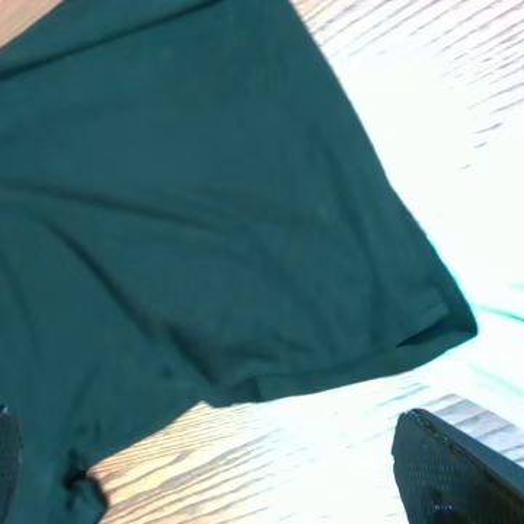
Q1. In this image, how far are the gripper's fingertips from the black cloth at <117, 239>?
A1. Approx. 32.4 centimetres.

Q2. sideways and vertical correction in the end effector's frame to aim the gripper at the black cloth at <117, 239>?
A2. 7.8 centimetres left; 8.1 centimetres down.

